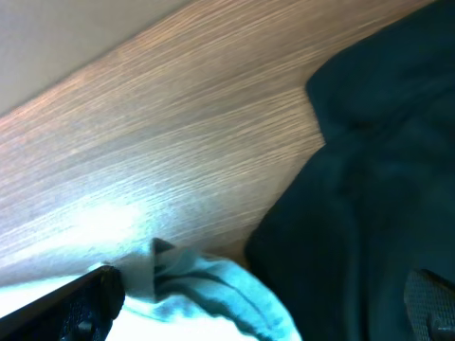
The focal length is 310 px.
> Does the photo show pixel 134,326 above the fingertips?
No.
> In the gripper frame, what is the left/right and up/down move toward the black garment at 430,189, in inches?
Shift 4.9 in right and 1.5 in down.
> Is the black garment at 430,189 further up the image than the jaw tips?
Yes.
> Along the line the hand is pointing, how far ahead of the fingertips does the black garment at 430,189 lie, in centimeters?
Approx. 13.2 cm.
